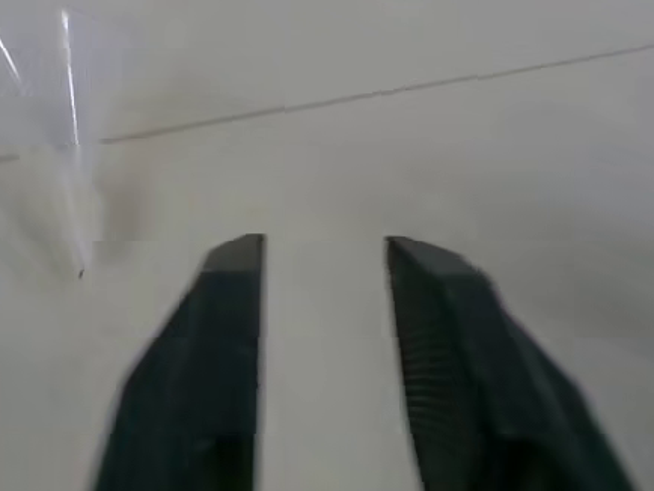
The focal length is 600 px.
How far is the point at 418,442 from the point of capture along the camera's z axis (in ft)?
0.257

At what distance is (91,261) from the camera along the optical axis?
161 mm

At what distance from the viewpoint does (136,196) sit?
17.8 centimetres

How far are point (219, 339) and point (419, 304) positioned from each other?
28 mm

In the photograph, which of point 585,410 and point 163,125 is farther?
point 163,125

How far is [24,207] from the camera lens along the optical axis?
0.559 feet

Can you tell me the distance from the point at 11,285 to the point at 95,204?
0.035 metres

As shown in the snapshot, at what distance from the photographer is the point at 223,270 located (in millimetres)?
79

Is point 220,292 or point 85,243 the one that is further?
point 85,243

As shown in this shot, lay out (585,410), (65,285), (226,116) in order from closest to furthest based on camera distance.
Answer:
(585,410) → (65,285) → (226,116)

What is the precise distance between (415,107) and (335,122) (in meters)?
0.033

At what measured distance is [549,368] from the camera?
0.067 meters

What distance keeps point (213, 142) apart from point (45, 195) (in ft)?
0.186

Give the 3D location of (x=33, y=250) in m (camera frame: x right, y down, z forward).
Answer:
(-0.082, 0.002, 0.161)

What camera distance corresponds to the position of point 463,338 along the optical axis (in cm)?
6.8

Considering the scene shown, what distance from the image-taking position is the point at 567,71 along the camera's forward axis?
10.01 inches

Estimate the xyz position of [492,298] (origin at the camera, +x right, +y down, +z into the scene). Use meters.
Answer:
(0.020, 0.006, 0.073)
